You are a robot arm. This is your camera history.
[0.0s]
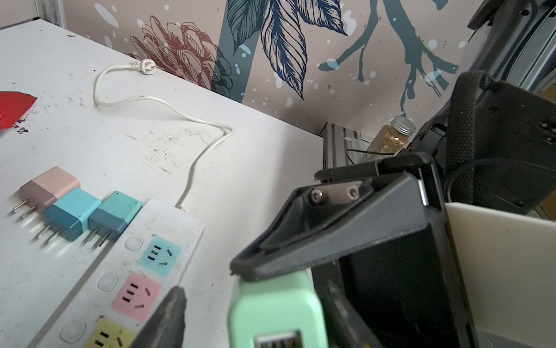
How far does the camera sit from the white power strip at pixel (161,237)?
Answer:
From the lens, the white power strip at pixel (161,237) is about 30.1 centimeters away.
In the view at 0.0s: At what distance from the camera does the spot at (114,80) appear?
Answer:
In camera coordinates, the spot at (114,80) has a depth of 48.7 centimeters.
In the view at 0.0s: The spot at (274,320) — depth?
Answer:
The camera sees the spot at (274,320) at a depth of 7.4 centimeters.
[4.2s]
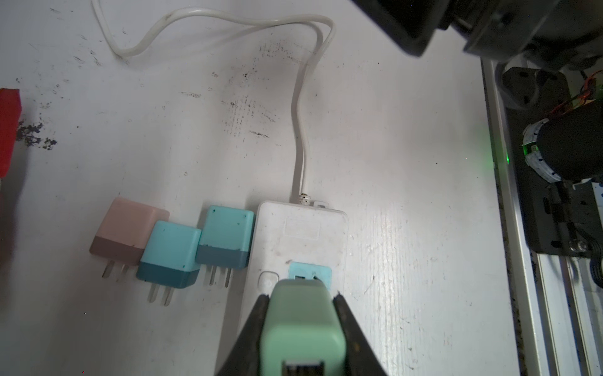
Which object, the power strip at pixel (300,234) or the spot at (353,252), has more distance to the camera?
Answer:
Measured from the camera, the farther of the power strip at pixel (300,234) and the spot at (353,252) is the spot at (353,252).
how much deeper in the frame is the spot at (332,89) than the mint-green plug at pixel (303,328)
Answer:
The spot at (332,89) is farther from the camera than the mint-green plug at pixel (303,328) by 17.8 centimeters.
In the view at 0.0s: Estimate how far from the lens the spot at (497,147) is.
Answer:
The distance between the lens and the spot at (497,147) is 16.7 centimeters.
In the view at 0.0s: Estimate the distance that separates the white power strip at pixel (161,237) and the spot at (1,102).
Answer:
The Euclidean distance from the white power strip at pixel (161,237) to the spot at (1,102) measures 26.3 centimeters.
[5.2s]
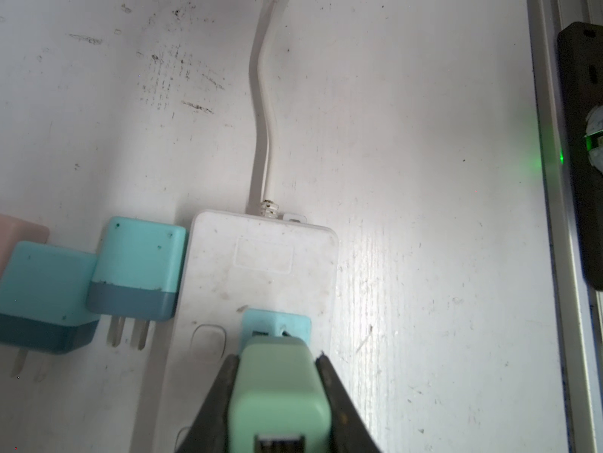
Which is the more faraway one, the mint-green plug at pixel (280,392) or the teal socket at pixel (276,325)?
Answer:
Of the mint-green plug at pixel (280,392) and the teal socket at pixel (276,325), the one sitting further away is the teal socket.
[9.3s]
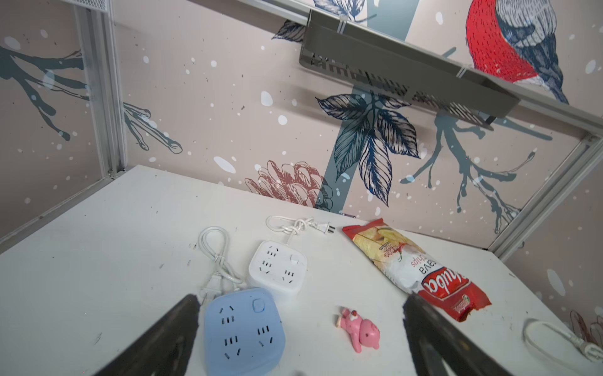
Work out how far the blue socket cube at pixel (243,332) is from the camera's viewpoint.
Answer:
The photo places the blue socket cube at pixel (243,332) at a depth of 27.5 centimeters.
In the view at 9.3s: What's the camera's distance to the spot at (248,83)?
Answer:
The spot at (248,83) has a depth from the camera of 50.6 centimeters.
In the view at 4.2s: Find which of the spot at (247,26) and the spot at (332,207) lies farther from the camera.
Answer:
When the spot at (247,26) and the spot at (332,207) are compared by camera distance, the farther is the spot at (247,26).
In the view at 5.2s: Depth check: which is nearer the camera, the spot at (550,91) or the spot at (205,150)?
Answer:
Between the spot at (205,150) and the spot at (550,91), the nearer to the camera turns out to be the spot at (205,150).
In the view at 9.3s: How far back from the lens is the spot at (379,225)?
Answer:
The camera sees the spot at (379,225) at a depth of 58.6 centimeters.
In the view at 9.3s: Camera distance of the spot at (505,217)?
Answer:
The photo places the spot at (505,217) at a depth of 69.0 centimeters.
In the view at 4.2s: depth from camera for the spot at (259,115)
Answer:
Seen from the camera, the spot at (259,115) lies at a depth of 23.0 centimeters.
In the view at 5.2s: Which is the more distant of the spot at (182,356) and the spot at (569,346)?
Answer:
Given the spot at (182,356) and the spot at (569,346), the farther one from the lens is the spot at (569,346).
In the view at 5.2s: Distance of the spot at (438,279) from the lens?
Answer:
Measured from the camera, the spot at (438,279) is 18.2 centimeters away.
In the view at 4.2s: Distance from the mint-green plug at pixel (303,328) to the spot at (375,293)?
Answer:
The spot at (375,293) and the mint-green plug at pixel (303,328) are 15.9 centimeters apart.
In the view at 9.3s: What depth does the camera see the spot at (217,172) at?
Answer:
Measured from the camera, the spot at (217,172) is 59.7 centimeters away.
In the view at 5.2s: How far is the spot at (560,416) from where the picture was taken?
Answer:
From where the picture was taken, the spot at (560,416) is about 18.6 centimeters away.
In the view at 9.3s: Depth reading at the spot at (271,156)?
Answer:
The range from the camera to the spot at (271,156) is 58.5 centimeters.
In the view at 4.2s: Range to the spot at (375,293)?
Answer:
The estimated depth of the spot at (375,293) from the camera is 19.7 centimeters.
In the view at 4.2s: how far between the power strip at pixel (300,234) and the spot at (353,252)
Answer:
The distance separating the power strip at pixel (300,234) and the spot at (353,252) is roughly 6.2 centimeters.
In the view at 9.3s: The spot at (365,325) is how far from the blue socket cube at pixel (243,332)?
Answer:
The estimated distance from the spot at (365,325) to the blue socket cube at pixel (243,332) is 18.5 centimeters.
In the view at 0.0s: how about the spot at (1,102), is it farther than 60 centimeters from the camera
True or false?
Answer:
False.
